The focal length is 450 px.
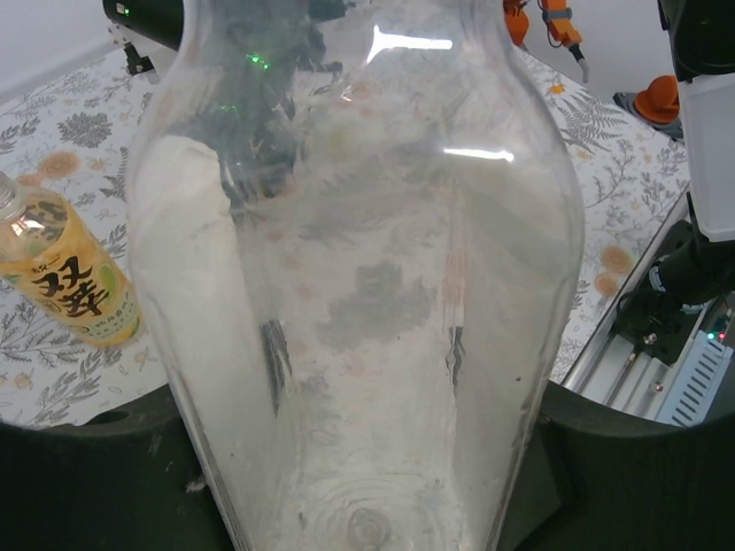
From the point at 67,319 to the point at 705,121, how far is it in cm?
47.9

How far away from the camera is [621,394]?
456 millimetres

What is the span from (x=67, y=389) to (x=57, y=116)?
0.350 m

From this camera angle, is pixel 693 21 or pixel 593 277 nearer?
pixel 693 21

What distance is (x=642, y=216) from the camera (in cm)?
57.1

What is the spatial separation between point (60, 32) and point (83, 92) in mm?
94

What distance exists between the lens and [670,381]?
18.38 inches

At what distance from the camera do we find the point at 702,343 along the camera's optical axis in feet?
1.621

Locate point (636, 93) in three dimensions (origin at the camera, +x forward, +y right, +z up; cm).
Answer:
(70.5, 43.4, 29.0)

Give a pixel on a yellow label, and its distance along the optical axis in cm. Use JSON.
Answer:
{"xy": [72, 288], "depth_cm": 31.7}

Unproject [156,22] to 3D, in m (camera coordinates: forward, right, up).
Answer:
(0.299, -0.138, 0.171)

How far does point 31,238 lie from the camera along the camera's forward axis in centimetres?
27.4

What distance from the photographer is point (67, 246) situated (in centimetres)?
29.1

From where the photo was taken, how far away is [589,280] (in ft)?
1.691

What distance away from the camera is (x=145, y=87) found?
22.98 inches

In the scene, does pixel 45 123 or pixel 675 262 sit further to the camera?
pixel 45 123

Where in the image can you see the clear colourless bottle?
[357,299]

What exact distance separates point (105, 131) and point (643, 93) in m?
0.778

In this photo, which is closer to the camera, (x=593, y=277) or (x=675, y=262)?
(x=675, y=262)
